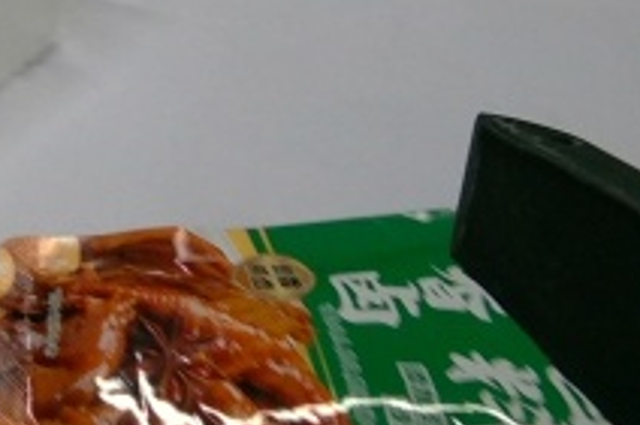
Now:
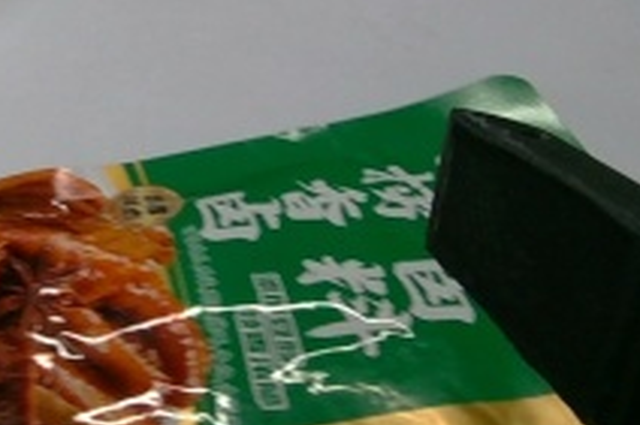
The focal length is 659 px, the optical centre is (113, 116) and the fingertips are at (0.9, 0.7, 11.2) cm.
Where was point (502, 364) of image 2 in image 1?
out of view
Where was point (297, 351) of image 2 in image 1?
out of view
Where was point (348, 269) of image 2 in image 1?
[499, 369]
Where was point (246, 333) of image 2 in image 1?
out of view
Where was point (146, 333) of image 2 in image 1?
[292, 416]
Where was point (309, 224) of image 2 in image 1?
[451, 315]
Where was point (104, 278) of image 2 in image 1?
[242, 351]
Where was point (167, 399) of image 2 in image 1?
out of view
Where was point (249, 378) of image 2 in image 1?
out of view
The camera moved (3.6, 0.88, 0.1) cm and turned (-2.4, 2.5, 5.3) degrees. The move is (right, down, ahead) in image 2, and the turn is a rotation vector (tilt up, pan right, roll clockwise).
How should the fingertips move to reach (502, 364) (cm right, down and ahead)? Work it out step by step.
Same point in image 1: out of view, so can't triangulate
Depth ≈ 15.7 cm
Right of the camera ≈ 9.4 cm
Down from the camera ≈ 6.0 cm
From the fingertips = (right, down, depth) − fingertips = (9.4, 6.0, 15.7) − (0.9, 0.7, 11.2) = (8.5, 5.3, 4.5) cm
Between the fingers? no
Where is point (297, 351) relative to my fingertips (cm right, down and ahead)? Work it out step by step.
Same point in image 1: out of view, so can't triangulate
Depth ≈ 16.4 cm
Right of the camera = (x − centre x) × depth ÷ focal length = (297 − 113) × 16.4 ÷ 659 = 4.6 cm
Down from the camera = (y − centre y) × depth ÷ focal length = (351 − 116) × 16.4 ÷ 659 = 5.8 cm
From the fingertips = (right, down, depth) − fingertips = (4.6, 5.8, 16.4) − (0.9, 0.7, 11.2) = (3.7, 5.1, 5.2) cm
Between the fingers? no
